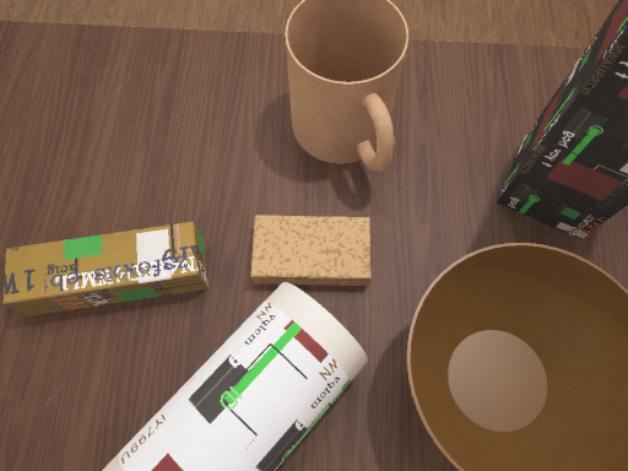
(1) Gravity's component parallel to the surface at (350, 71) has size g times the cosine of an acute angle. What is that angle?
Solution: 0°
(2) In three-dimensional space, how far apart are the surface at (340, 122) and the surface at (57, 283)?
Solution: 8 inches
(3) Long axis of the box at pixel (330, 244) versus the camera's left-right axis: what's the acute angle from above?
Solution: 1°
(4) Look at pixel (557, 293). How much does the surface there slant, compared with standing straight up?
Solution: 28°
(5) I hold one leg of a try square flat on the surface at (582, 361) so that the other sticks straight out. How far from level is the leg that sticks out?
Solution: 36°
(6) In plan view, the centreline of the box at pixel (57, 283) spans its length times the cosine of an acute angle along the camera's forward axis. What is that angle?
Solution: 81°
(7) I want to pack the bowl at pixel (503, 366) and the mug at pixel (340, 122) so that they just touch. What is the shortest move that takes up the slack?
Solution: 3 inches
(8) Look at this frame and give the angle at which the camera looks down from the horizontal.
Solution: 69°
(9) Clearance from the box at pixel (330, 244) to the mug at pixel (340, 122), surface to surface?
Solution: 1 inch
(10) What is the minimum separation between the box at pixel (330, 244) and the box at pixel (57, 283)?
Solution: 1 inch
